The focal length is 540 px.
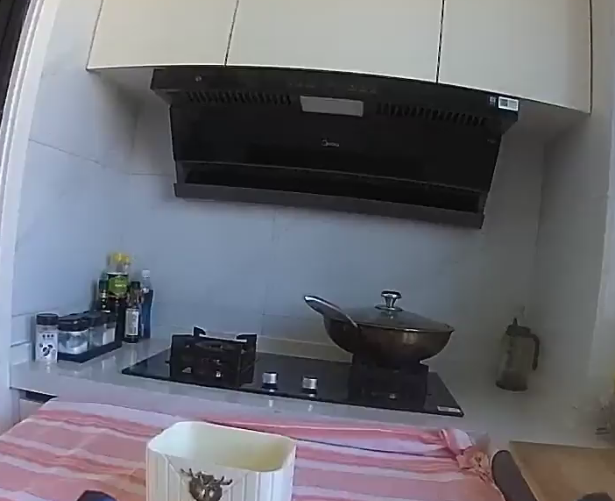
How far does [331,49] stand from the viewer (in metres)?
1.215

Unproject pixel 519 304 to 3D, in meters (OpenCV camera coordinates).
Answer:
(0.629, 0.150, 1.514)

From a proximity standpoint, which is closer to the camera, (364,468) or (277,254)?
(364,468)

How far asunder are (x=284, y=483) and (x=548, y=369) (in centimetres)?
93.0

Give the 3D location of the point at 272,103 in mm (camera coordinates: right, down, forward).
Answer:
(-92, -382, 1360)

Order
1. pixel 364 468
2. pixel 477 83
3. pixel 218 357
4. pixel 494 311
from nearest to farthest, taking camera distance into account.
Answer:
pixel 364 468 → pixel 477 83 → pixel 218 357 → pixel 494 311

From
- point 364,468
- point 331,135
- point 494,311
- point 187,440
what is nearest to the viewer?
point 187,440

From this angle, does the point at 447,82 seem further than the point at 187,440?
Yes

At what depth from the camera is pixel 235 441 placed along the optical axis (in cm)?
65.5

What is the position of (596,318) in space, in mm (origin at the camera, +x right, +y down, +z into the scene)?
(612, 129, 1023)

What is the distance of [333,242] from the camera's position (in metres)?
1.585

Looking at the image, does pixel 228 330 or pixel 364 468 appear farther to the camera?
pixel 228 330

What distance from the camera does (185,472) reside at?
540mm

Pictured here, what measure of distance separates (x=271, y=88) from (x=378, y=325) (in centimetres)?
60.5

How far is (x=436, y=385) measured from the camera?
1301 millimetres

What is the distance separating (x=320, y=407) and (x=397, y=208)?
656 millimetres

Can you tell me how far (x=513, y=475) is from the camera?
2.392ft

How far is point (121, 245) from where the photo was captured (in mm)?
1636

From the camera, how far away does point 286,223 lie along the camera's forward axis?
1.600 meters

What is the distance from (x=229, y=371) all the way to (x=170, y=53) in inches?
31.24

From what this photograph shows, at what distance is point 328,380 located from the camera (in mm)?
1256

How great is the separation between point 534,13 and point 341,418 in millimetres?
1065

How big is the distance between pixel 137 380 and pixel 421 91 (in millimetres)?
904
